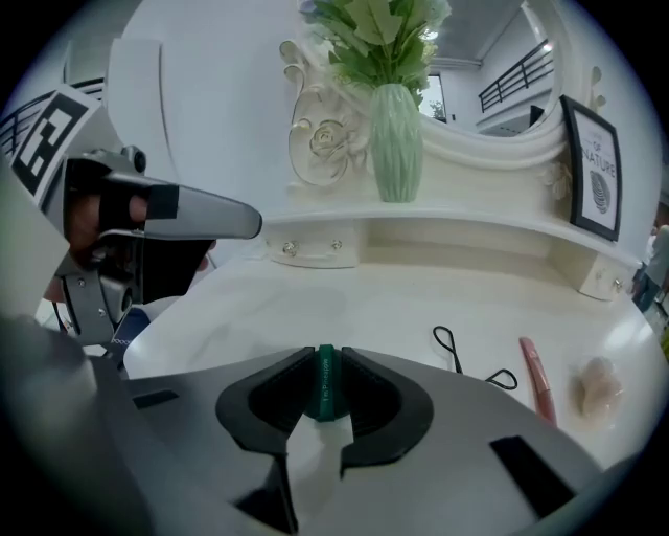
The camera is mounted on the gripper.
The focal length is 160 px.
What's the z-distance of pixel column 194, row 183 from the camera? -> About 45.9 cm
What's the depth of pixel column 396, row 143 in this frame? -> About 11.9 cm
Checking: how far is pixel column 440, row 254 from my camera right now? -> About 22.5 cm
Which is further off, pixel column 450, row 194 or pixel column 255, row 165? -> Pixel column 255, row 165
